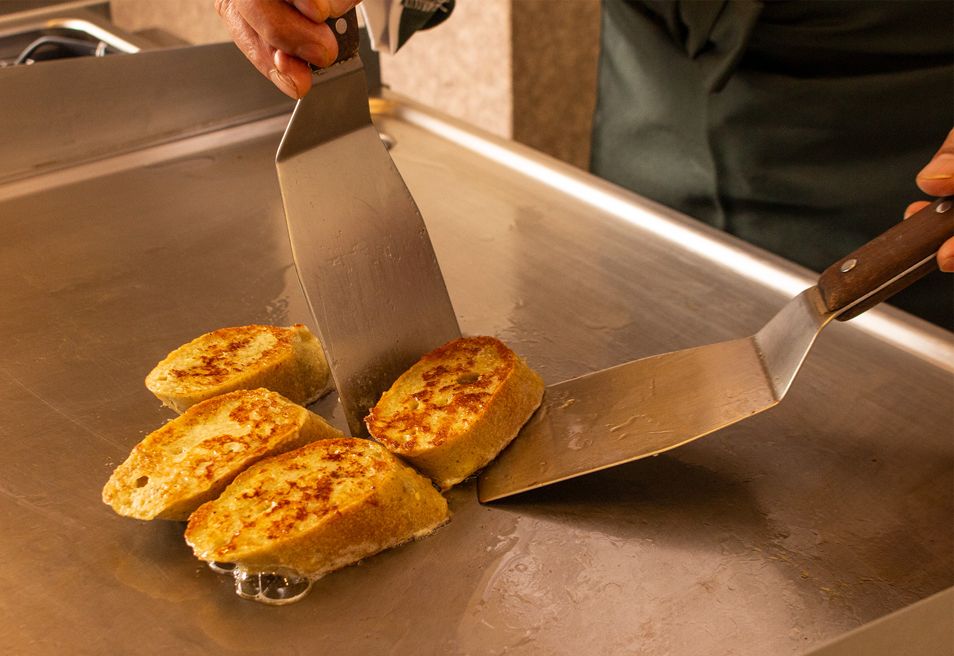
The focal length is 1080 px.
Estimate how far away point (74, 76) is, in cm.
81.2
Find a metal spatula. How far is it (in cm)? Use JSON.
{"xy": [359, 236], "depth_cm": 58.4}
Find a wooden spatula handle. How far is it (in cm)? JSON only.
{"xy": [344, 35], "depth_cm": 57.2}
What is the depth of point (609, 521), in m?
0.55
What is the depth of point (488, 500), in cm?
55.0
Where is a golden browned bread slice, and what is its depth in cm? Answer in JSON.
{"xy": [317, 510], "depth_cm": 51.6}
